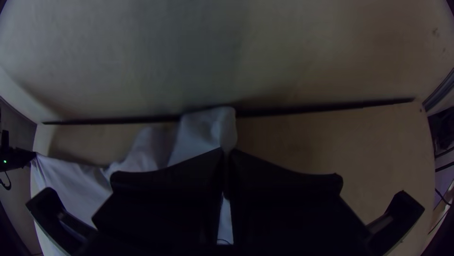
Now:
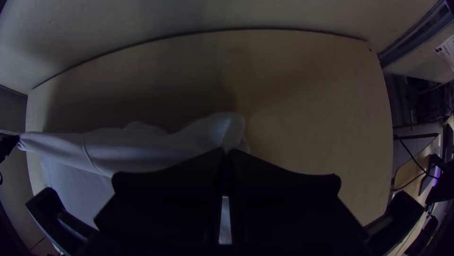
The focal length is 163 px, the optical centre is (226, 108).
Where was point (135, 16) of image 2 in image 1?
[146, 84]
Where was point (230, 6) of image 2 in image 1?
[292, 80]
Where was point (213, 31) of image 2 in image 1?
[262, 112]
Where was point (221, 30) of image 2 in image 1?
[272, 110]
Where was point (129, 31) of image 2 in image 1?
[141, 101]
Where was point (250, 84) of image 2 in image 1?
hidden
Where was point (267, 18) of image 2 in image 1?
[333, 93]
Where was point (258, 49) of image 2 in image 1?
[323, 141]
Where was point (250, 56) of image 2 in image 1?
[314, 153]
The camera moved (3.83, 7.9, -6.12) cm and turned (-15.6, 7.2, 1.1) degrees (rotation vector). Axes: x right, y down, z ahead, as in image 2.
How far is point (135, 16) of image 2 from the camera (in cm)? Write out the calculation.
Match in image 1: (146, 84)
Lens distortion: too large to triangulate
Depth by eye ≈ 19.4 cm
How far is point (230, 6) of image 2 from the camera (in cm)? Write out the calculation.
Match in image 1: (292, 80)
Lens distortion: too large to triangulate
Depth by eye ≈ 20.2 cm
